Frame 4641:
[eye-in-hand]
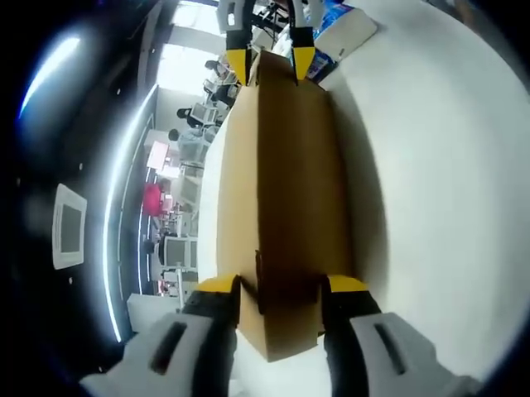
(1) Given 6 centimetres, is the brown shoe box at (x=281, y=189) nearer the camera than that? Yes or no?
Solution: No.
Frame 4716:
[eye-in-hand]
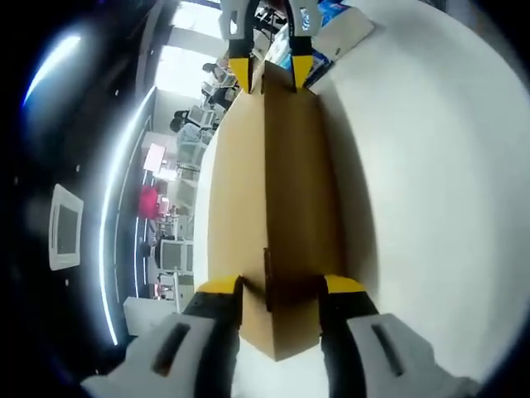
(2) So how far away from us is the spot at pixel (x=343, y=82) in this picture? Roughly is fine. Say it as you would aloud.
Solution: Nineteen centimetres.
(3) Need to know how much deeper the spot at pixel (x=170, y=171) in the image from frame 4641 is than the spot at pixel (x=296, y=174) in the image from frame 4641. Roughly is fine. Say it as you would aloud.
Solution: Two hundred eighty-seven centimetres.
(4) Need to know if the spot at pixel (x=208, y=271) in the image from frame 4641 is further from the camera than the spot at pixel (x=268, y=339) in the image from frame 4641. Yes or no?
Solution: Yes.
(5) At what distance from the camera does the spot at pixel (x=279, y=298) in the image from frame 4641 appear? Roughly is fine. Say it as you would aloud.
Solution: Ten centimetres.
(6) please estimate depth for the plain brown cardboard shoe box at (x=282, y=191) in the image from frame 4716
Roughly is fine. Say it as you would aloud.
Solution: Thirteen centimetres.
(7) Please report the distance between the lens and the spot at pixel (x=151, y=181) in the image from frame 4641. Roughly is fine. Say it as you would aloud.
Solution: Three hundred seventy-two centimetres.
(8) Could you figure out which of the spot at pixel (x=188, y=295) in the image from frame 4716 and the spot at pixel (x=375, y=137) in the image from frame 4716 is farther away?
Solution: The spot at pixel (x=188, y=295) in the image from frame 4716.
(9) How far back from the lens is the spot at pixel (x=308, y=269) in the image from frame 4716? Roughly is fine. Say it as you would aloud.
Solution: Twelve centimetres.
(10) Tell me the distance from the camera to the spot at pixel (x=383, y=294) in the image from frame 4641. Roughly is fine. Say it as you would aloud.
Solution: Twelve centimetres.
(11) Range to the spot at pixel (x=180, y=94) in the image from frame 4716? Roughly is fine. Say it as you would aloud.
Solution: Three hundred seventy-two centimetres.
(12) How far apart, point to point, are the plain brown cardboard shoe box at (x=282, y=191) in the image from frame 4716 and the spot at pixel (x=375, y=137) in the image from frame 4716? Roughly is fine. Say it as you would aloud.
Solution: Eleven centimetres.
